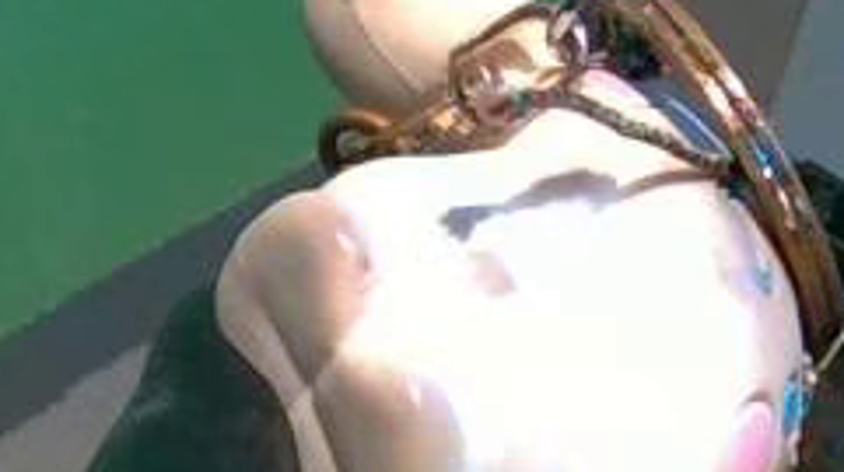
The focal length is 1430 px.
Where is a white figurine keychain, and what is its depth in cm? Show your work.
Position in the image: (544, 330)
Endpoints: (217, 286), (797, 451)
Apparent size = sqrt((797 - 217)^2 + (451 - 286)^2) = 603 px
True size: about 3.7 cm
Distance = focal length * true size / apparent size = 1430 * 3.7 / 603 = 8.8 cm
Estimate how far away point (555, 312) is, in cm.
8.3
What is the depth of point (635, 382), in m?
0.08
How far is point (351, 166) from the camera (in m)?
0.10
